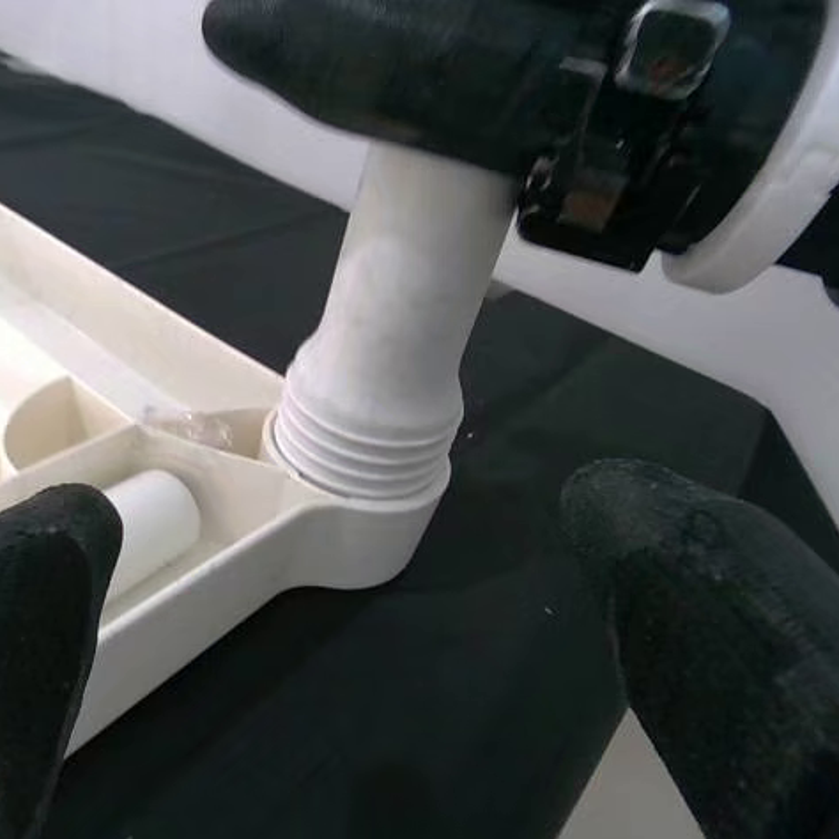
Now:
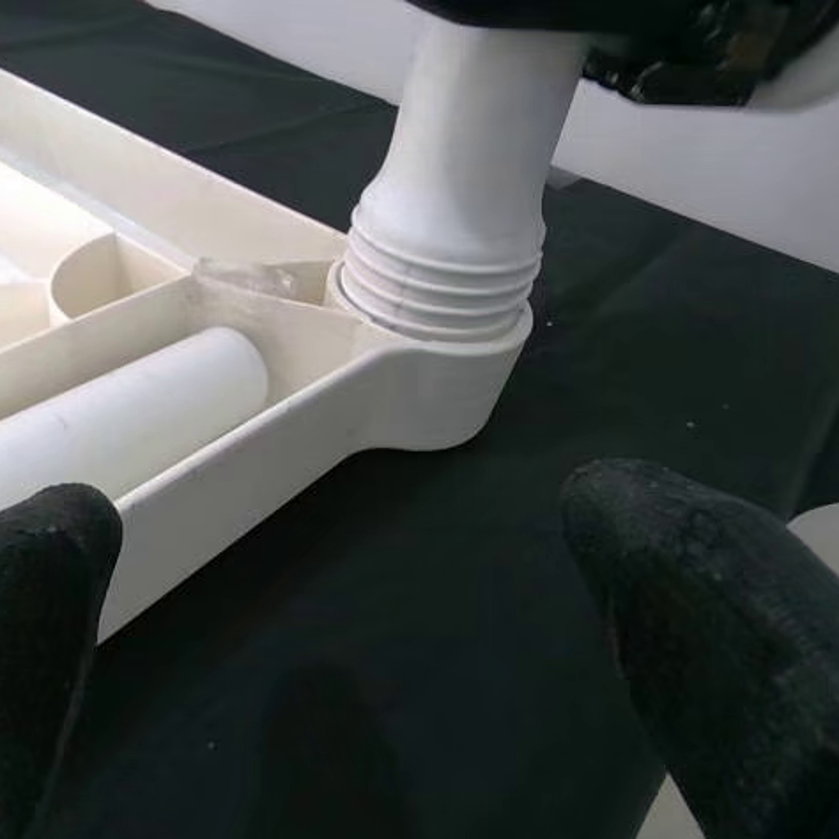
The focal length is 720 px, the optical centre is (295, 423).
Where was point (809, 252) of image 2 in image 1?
[712, 367]
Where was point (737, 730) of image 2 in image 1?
on the gripper
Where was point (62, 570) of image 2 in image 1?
on the gripper
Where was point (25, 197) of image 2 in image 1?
out of view
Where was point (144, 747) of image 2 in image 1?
out of view
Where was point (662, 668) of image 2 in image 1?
on the gripper
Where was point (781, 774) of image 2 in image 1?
on the gripper
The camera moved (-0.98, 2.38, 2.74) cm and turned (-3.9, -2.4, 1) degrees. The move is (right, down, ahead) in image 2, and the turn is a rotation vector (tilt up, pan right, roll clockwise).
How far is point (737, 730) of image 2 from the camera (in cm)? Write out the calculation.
Match in image 1: it moves with the camera, so can't triangulate
Estimated depth ≈ 6.4 cm
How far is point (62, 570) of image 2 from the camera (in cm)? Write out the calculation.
Match in image 1: it moves with the camera, so can't triangulate
Estimated depth ≈ 7.8 cm
